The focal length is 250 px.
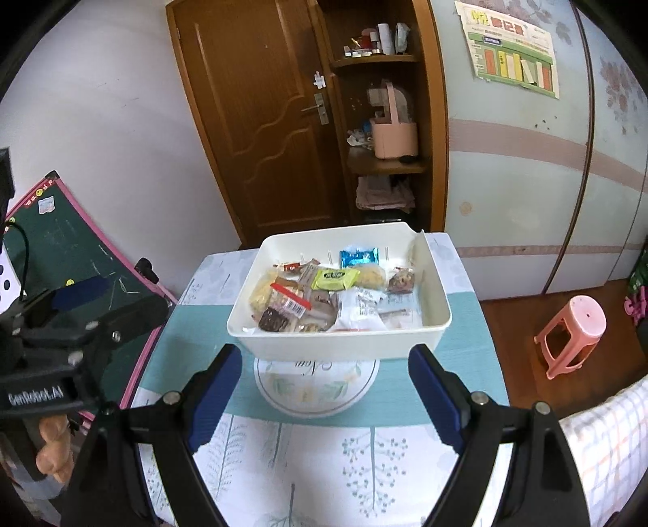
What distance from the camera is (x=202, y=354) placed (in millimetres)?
413

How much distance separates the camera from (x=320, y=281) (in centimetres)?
39.9

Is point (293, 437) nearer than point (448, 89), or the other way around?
point (293, 437)

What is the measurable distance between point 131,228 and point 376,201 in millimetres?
1147

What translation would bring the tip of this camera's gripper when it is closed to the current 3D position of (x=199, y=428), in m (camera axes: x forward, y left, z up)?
(-0.062, 0.045, -0.016)

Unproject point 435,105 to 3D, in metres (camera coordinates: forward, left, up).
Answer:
(0.555, -0.332, 0.521)

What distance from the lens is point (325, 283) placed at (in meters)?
0.39

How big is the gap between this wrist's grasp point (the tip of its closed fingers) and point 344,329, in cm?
19.5

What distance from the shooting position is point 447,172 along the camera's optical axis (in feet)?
2.34

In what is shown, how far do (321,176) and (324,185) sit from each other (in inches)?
2.62

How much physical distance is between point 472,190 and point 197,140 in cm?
153.1

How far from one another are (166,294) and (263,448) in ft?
2.24

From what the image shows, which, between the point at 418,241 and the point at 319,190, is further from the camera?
the point at 319,190

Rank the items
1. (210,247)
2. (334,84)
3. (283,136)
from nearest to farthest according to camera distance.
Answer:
1. (334,84)
2. (283,136)
3. (210,247)

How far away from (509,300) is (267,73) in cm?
182.7

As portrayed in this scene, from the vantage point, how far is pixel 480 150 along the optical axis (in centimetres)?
63.6

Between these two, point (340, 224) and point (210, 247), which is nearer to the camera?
point (210, 247)

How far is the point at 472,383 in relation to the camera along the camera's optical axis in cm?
28.4

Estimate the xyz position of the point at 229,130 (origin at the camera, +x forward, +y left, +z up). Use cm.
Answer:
(124.4, 58.5, 91.5)

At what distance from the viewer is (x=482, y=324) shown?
348mm

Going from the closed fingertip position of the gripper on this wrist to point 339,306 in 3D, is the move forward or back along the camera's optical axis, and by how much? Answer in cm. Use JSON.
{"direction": "forward", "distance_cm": 20.4}

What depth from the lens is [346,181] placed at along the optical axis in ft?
4.60

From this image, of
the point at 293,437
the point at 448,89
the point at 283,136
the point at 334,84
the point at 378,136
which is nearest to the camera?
the point at 293,437

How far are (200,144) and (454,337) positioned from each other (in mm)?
1662

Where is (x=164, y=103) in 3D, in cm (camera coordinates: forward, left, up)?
(89.6, 88.7, 97.2)

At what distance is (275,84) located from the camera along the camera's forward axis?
40.83 inches

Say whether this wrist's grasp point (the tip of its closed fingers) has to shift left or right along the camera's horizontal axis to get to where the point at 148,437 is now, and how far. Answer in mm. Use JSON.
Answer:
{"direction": "left", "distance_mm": 61}
